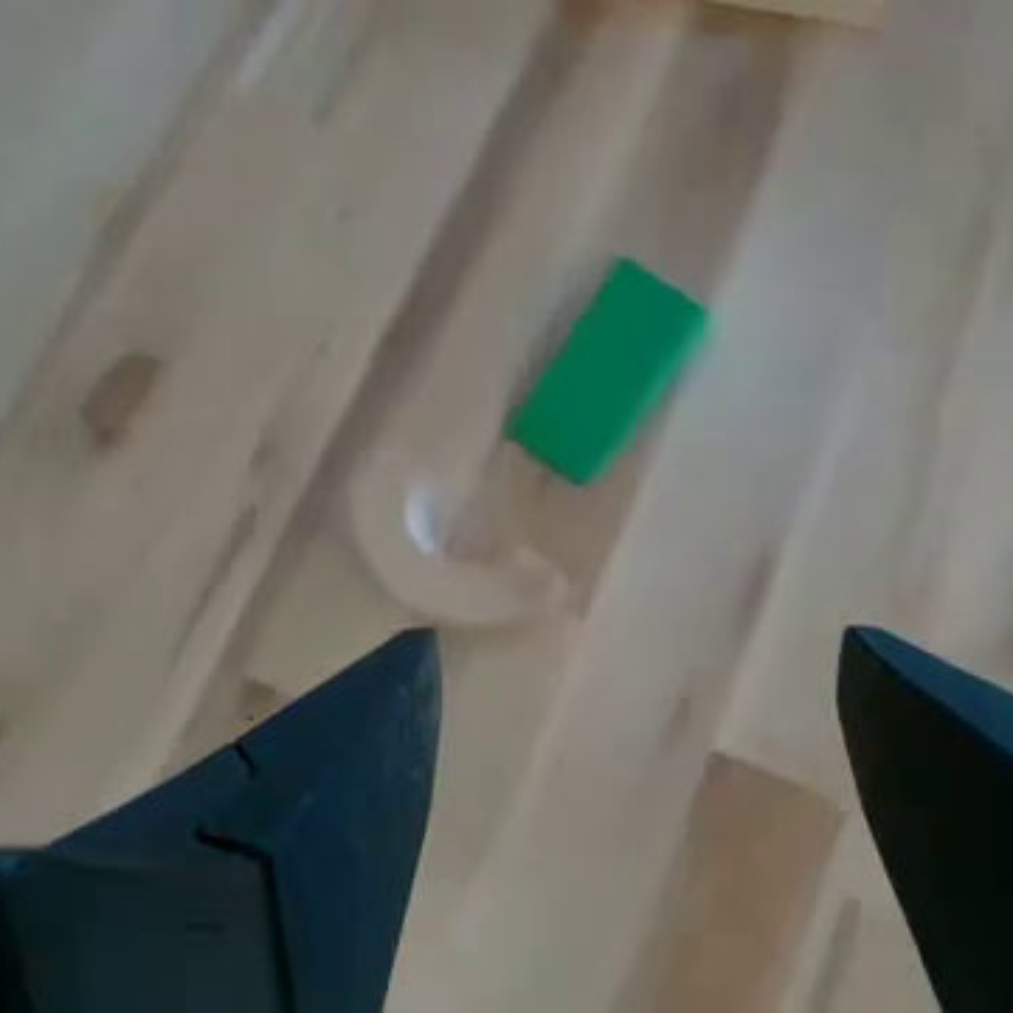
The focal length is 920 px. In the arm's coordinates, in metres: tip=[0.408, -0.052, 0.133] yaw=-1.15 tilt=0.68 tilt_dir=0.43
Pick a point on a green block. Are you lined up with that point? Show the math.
Green block: pixel (606, 367)
Where the gripper would land if lowered vertically: (606, 745)
Error right in the picture ≈ 0.000 m
Error up in the picture ≈ 0.103 m
Picture right, in the arm's axes = (cos(yaw), sin(yaw)) = (cos(-1.15), sin(-1.15)) = (0.408, -0.913)
Picture up, in the arm's axes = (-sin(yaw), cos(yaw)) = (0.913, 0.408)
Move = error right × picture right + error up × picture up = 0.000 × (0.408, -0.913) + 0.103 × (0.913, 0.408) = (0.094, 0.042) m
New position = tip + move = (0.408, -0.052) + (0.094, 0.042) = (0.502, -0.010) m
Distance to move = √(0.094² + 0.042²) = 0.103 m
Lined up (within 0.02 m)? 0.103 ≥ 0.02, so no
